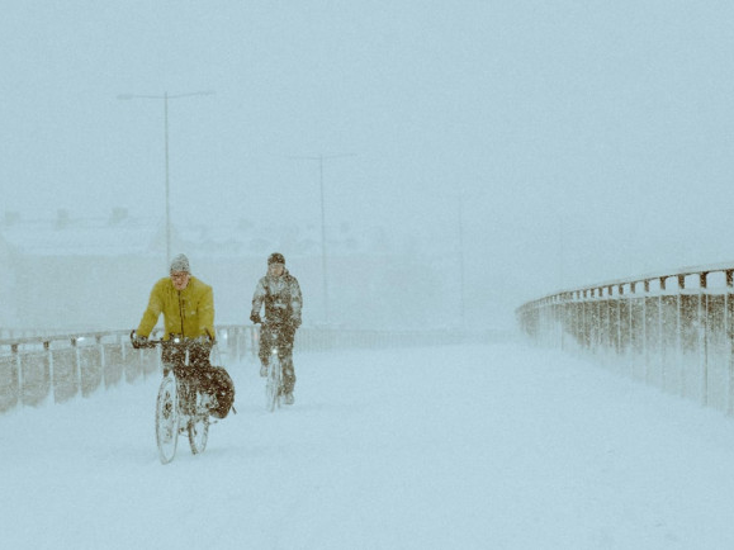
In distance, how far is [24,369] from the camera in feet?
49.6

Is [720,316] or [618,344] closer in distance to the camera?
[720,316]

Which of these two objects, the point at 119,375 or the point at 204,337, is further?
the point at 119,375

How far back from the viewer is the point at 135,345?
1012 cm

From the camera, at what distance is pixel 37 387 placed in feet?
51.1

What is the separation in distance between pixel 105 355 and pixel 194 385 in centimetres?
906

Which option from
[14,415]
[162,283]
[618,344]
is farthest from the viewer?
[618,344]

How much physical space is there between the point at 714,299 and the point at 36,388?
26.9 feet

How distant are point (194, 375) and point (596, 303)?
10.9 metres

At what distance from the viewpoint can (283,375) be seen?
628 inches

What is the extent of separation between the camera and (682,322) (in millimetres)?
12861

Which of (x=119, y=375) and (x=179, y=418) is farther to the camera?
(x=119, y=375)

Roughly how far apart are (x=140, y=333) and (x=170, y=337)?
0.97 ft

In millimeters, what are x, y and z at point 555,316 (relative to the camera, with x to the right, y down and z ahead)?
(4142, 904, 28648)

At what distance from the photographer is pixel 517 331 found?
48374 mm

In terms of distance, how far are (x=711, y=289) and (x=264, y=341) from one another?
6.05 metres

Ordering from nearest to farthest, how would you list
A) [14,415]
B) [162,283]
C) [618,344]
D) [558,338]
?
[162,283] < [14,415] < [618,344] < [558,338]

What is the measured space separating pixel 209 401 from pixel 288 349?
4.94m

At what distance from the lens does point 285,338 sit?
15815 mm

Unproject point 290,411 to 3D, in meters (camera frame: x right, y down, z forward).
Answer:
(-0.89, 1.60, 15.29)

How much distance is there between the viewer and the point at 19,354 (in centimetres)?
1494

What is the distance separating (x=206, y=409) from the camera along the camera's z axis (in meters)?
10.9

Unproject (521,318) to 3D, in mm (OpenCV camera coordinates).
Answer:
(5228, 1478, 44154)
